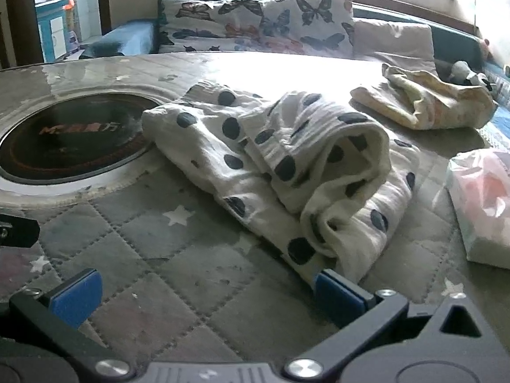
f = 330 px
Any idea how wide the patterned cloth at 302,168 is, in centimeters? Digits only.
11.7

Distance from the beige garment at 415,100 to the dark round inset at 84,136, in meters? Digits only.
0.467

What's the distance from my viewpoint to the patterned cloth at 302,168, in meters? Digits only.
0.233

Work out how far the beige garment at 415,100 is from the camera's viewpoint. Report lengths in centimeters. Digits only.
40.8

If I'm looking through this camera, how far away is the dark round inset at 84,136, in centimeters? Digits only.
38.2

